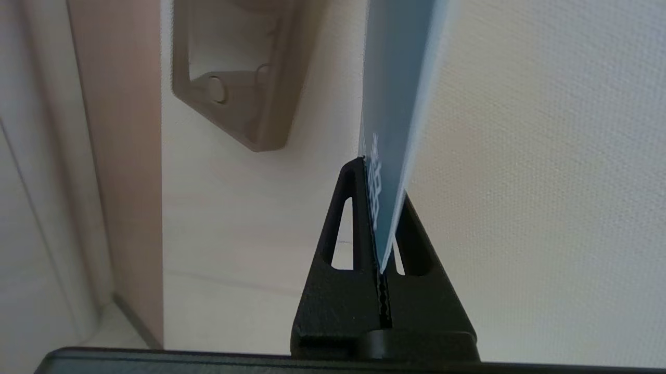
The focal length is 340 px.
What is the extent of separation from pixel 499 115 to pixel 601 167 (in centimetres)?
3.8

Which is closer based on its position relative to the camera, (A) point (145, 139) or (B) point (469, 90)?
(B) point (469, 90)

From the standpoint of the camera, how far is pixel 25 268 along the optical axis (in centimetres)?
56.6

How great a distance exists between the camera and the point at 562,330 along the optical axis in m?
0.134

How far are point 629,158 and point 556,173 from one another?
2.0cm

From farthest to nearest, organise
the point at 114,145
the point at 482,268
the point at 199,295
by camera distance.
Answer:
the point at 114,145, the point at 199,295, the point at 482,268

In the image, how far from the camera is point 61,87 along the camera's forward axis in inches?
18.50

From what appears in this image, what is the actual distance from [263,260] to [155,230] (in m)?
0.420

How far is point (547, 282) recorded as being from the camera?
13.0 centimetres

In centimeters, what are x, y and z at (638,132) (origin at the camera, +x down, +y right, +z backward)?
(-1.7, 9.2, -10.0)

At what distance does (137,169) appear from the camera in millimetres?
508

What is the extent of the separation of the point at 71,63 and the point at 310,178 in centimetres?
50.4

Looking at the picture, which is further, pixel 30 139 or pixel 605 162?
pixel 30 139

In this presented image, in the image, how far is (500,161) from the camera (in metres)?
0.116

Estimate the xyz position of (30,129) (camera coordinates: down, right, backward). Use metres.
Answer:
(-0.082, -0.419, -0.452)

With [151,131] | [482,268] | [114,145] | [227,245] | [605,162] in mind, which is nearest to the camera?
[605,162]

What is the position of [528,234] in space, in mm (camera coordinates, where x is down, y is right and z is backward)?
(17, 73, -126)

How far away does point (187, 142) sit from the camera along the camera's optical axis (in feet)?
0.731

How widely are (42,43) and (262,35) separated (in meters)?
0.466

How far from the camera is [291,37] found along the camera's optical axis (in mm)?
125

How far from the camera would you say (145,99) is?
41.0 centimetres

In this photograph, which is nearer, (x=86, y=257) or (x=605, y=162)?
(x=605, y=162)
